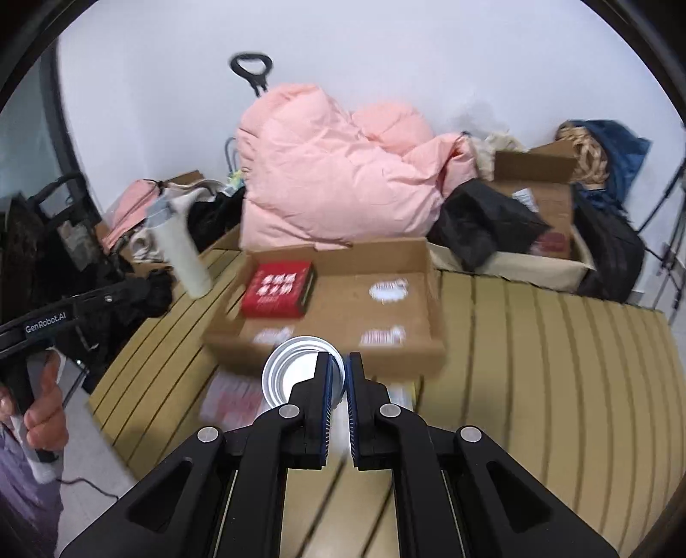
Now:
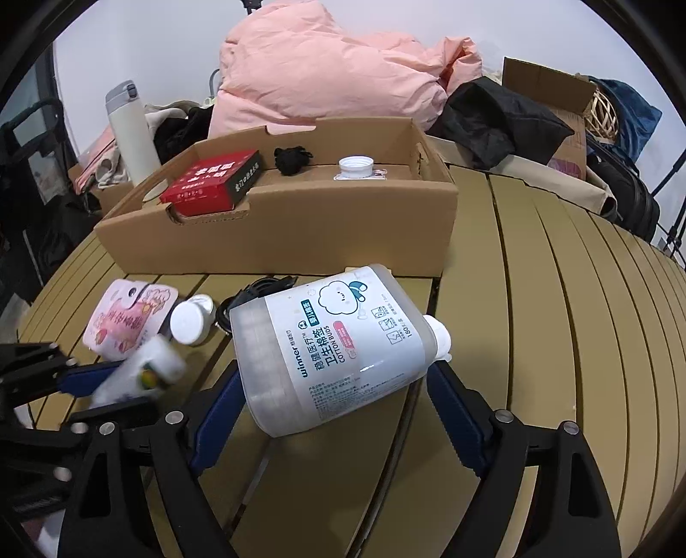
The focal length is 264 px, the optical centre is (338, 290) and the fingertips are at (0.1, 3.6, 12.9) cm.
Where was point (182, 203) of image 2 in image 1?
[260, 312]
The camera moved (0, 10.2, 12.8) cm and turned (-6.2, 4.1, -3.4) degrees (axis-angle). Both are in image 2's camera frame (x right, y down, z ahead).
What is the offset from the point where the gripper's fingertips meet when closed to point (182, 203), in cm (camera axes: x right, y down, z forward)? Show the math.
In image 1: (260, 312)
Lens distortion: too large to triangulate
Depth ≈ 25.0 cm
Right of the camera ≈ -17.6 cm
Down from the camera ≈ -9.8 cm
Offset = (right, down, depth) - fingertips = (-17.6, -9.8, 25.0) - (0.1, 3.6, 12.9) = (-17.7, -13.4, 12.1) cm
Is that point where the fingertips would close? no
